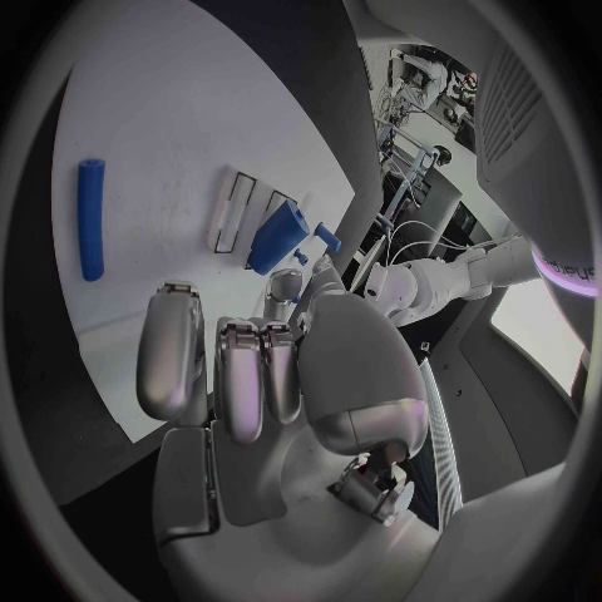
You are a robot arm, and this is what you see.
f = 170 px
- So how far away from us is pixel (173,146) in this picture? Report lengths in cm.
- 6.5 cm.
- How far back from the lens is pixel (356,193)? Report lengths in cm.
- 33.0 cm.
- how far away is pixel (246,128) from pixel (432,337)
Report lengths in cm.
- 367.3 cm.
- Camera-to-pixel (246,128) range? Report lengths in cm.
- 9.3 cm.
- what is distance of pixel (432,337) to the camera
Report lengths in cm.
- 259.3 cm.
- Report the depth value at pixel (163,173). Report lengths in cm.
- 7.0 cm.
